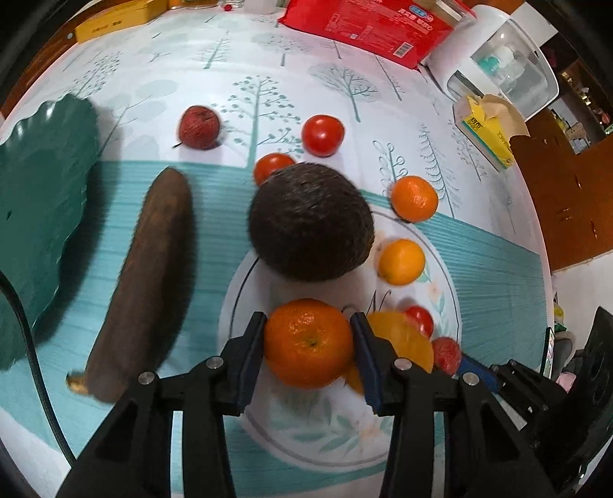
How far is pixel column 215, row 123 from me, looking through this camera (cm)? 12.8 cm
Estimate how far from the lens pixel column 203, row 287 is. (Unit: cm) 12.2 cm
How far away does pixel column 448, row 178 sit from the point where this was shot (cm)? 22.9 cm
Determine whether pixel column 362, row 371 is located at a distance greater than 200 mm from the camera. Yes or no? no
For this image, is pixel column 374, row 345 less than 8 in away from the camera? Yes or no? yes
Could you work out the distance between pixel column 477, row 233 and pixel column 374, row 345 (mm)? 231 mm
